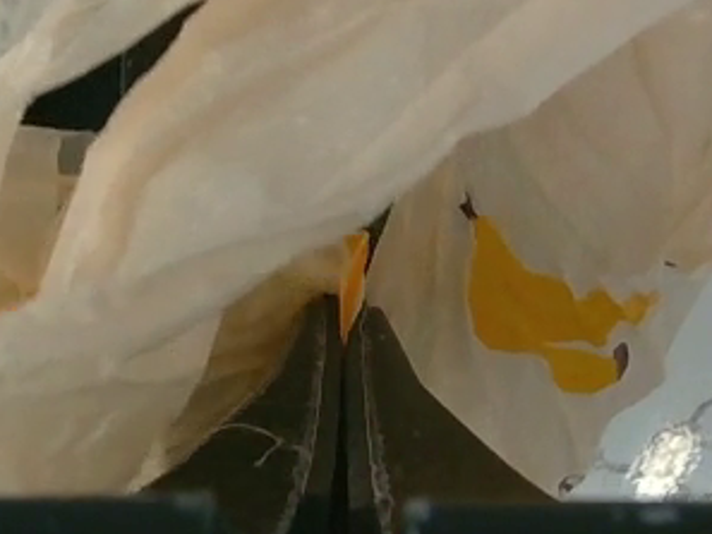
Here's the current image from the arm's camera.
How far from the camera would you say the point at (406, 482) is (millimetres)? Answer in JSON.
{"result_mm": 82}

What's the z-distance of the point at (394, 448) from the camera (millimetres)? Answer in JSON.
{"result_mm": 90}

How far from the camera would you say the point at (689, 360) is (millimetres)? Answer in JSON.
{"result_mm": 319}

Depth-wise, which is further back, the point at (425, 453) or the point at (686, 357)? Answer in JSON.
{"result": "point at (686, 357)"}

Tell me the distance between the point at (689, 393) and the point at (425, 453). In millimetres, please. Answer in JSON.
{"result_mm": 253}

